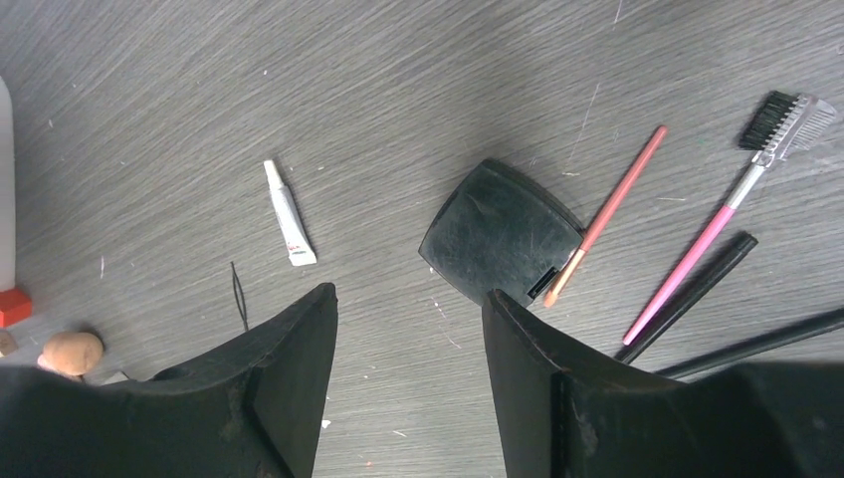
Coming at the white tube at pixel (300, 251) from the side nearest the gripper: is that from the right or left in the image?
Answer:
right
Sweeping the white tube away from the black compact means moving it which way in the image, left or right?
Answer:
left
